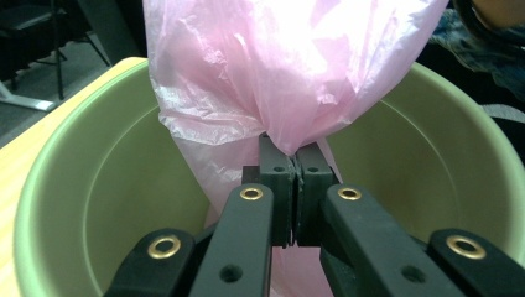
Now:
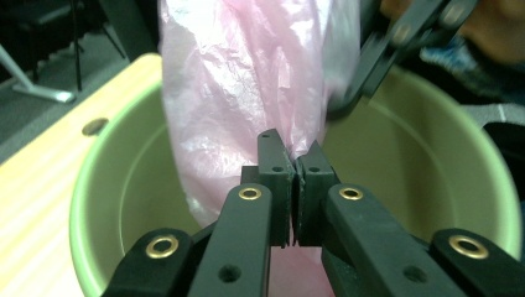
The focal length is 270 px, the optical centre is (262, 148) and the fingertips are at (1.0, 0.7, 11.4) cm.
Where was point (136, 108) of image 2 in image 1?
[108, 94]
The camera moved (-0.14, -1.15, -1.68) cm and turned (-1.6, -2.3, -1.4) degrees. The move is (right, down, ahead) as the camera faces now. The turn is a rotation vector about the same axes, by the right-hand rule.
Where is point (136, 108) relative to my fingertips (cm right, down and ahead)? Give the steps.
Same point in image 1: (108, 94)
Lens distortion: small
Corrected for the turn = (108, 94) rotated by (1.6, 2.3, 1.4) degrees = (123, 84)
Parallax in y = 84 − 108 = -24 px
Pixels from centre = 84 − 148 = -64 px
Depth = (focal length × move down − pixels from centre × move ahead) ÷ parallax = (270 × (-1.15) − (-64) × (-1.68)) ÷ (-24) = (-310.5 − 107.52) ÷ (-24) = -418.02 ÷ (-24) = 17.4 cm
Right of the camera = (x − centre x) × depth ÷ focal length = (136 − 262) × 17.4 ÷ 270 = -8.1 cm
Down from the camera = (y − centre y) × depth ÷ focal length = (108 − 148) × 17.4 ÷ 270 = -2.6 cm
From the fingertips = (right, down, depth) − fingertips = (-8.1, -2.6, 17.4) − (1.0, 0.7, 11.4) = (-9.1, -3.3, 6.0) cm
If I closed now, would that point be between the fingertips? no
